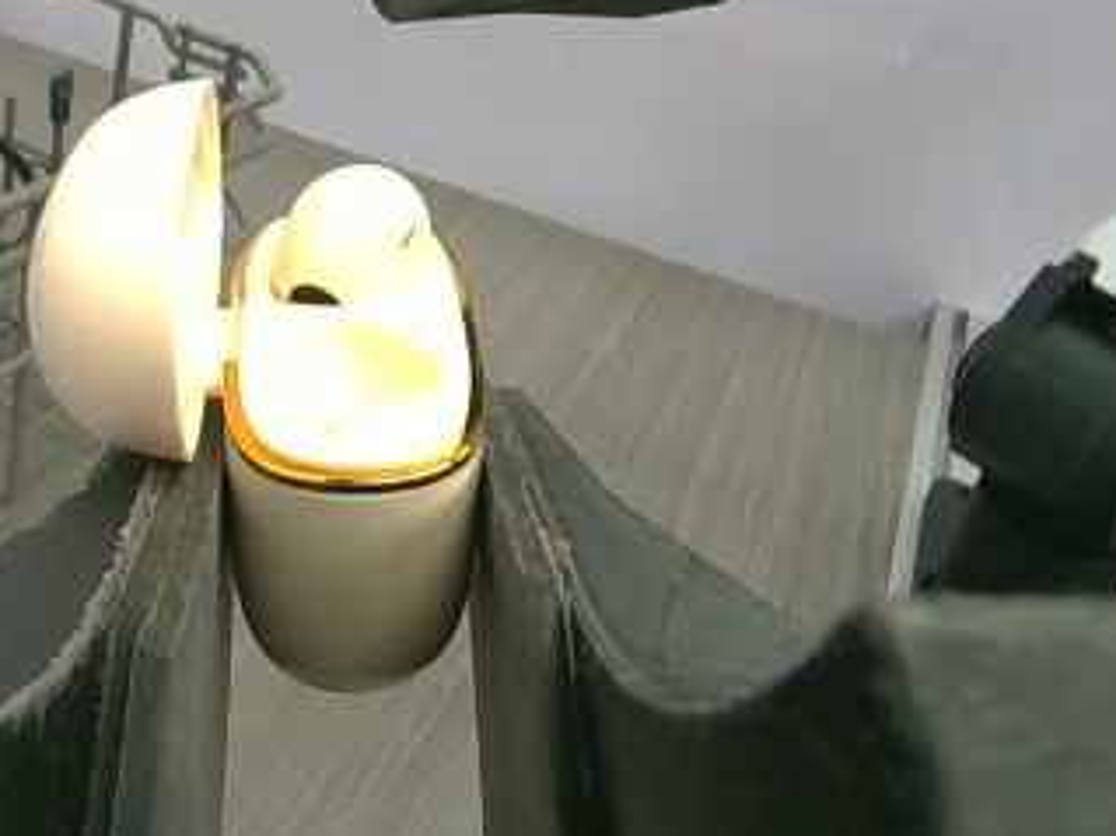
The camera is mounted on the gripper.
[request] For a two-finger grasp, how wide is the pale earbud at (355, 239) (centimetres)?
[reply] Best guess: 1.5 cm.
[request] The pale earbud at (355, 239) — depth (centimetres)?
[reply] 13.1 cm.
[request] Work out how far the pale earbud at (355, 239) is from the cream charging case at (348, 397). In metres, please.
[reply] Somewhere around 0.020 m.
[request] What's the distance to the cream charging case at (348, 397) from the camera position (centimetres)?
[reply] The depth is 11.5 cm.
